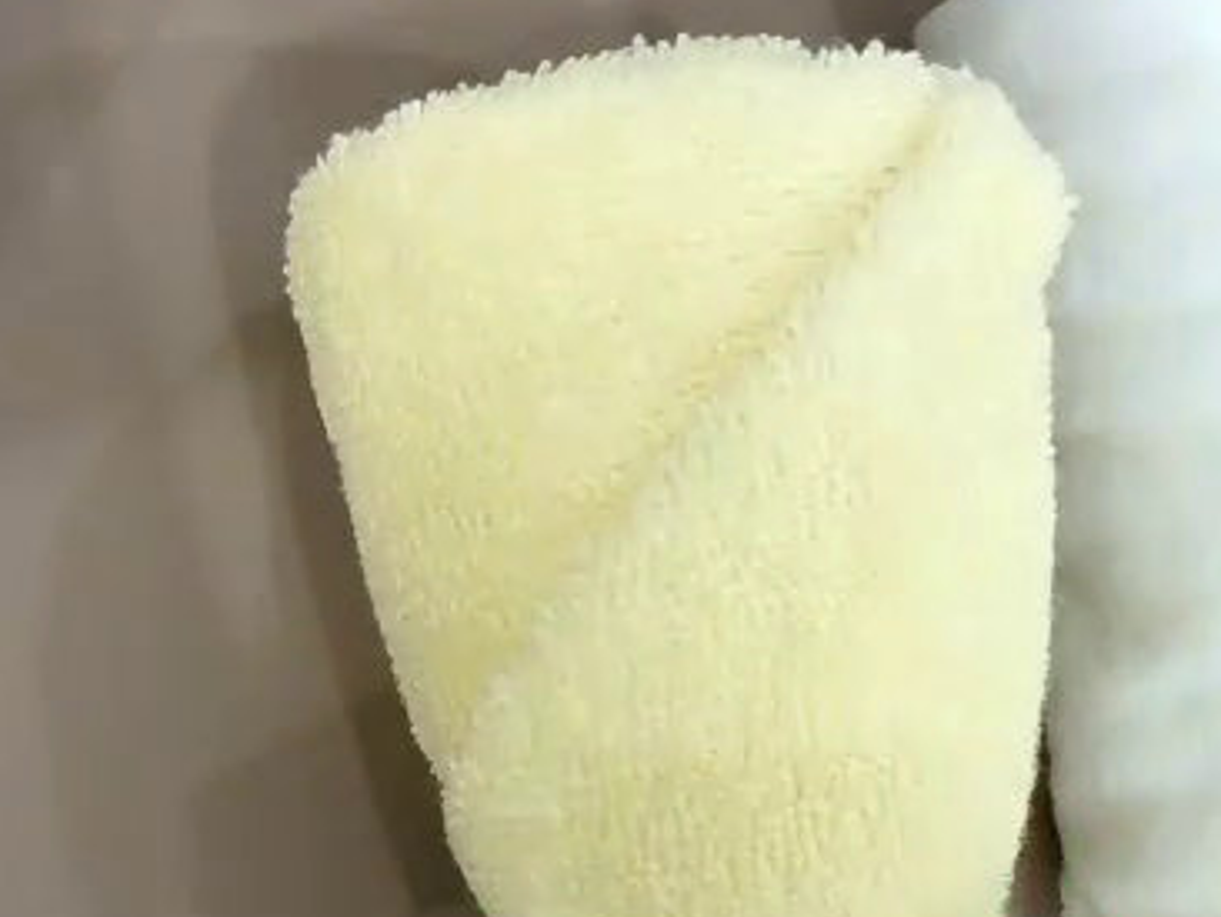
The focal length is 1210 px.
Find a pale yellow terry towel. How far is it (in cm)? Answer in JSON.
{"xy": [672, 325], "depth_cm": 9.3}
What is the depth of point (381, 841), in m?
0.15
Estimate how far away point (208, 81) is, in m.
0.13
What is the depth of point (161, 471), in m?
0.13
